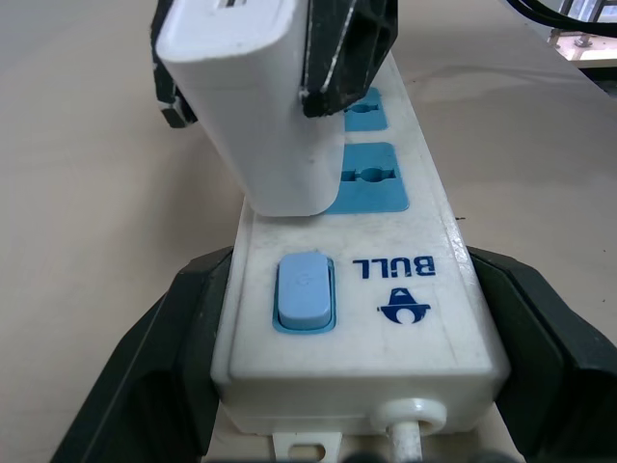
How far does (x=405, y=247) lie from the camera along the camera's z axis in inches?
3.53

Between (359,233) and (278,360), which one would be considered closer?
(278,360)

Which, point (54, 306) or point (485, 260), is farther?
point (54, 306)

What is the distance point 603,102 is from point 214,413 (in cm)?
24.2

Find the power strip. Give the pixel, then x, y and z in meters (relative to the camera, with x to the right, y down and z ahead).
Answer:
(385, 317), at (0.015, 0.017, 0.077)

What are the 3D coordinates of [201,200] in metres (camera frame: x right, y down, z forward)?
(-0.044, -0.014, 0.158)

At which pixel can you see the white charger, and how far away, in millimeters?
(260, 107), 62 millimeters

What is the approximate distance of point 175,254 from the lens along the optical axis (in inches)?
5.41

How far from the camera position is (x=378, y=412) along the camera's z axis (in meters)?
0.076

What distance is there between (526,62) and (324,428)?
25.4 cm

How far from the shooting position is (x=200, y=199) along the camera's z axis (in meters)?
0.158

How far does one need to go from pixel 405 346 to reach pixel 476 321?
0.016 meters

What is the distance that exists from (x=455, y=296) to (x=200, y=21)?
0.070 m

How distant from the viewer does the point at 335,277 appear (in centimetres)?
8.4

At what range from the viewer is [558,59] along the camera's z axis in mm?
239

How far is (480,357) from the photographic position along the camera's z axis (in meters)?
0.069

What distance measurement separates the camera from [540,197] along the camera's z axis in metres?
0.150

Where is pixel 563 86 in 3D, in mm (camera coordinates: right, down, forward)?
(146, -84, 214)

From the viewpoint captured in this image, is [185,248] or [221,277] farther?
[185,248]
